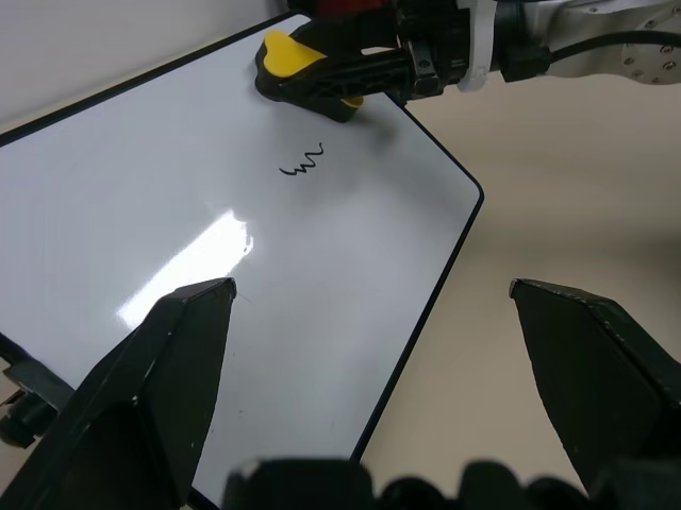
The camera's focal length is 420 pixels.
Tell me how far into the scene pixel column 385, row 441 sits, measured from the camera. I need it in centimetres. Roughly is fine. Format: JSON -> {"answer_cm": 20}
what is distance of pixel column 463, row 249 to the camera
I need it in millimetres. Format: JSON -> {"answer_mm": 295}
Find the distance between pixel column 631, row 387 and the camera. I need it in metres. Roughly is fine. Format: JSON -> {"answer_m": 0.06}
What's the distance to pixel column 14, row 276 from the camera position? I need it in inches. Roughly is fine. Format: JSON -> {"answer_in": 6}
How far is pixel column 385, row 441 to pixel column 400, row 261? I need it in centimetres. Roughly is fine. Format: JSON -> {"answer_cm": 11}
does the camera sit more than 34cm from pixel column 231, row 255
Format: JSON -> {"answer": false}
